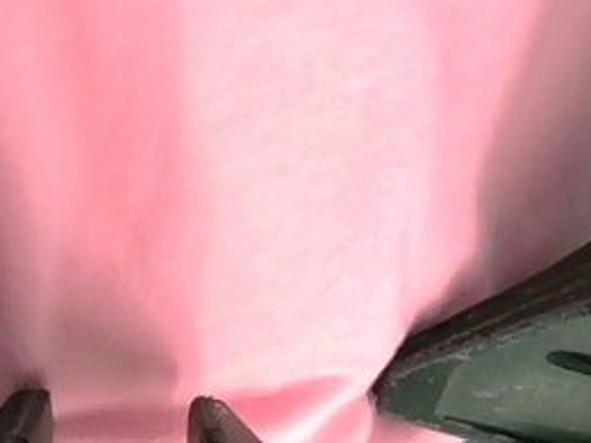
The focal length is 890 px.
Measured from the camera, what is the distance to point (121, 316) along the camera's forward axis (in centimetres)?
14.0

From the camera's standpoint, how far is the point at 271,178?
15.6 cm

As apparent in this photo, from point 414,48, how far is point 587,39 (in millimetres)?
63

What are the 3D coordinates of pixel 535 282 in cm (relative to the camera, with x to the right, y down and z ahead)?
(5.0, 1.4, 20.1)

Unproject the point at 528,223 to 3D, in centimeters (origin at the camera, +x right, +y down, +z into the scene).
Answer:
(5.4, 0.1, 22.4)

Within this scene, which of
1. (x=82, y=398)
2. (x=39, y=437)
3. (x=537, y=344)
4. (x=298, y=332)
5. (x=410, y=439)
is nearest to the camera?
(x=39, y=437)

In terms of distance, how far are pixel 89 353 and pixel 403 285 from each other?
76 millimetres

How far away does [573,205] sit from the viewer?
0.236 m

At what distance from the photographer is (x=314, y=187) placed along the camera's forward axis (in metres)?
0.164

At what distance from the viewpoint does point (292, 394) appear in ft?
0.569

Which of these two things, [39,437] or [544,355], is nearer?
[39,437]

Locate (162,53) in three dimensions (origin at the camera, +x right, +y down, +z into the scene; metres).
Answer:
(-0.020, -0.025, 0.135)

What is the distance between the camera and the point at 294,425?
175 mm

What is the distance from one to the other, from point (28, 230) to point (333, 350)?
0.244ft

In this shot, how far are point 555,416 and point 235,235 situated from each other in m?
0.090

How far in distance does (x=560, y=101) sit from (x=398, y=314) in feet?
0.215

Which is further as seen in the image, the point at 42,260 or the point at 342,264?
the point at 342,264

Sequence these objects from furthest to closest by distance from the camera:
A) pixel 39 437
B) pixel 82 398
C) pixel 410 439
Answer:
pixel 410 439 > pixel 82 398 > pixel 39 437

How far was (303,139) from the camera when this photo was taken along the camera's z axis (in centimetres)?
16.0

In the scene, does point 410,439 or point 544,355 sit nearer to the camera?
point 544,355

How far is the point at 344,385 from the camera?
184mm

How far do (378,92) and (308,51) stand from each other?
0.020 metres

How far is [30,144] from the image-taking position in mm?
121
